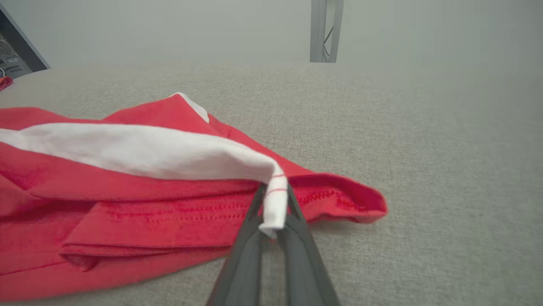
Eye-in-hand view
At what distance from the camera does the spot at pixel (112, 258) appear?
Roughly 0.105 meters.

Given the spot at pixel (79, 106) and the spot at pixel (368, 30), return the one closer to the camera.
The spot at pixel (79, 106), it seems.

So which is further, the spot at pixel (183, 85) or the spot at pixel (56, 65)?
Probably the spot at pixel (56, 65).

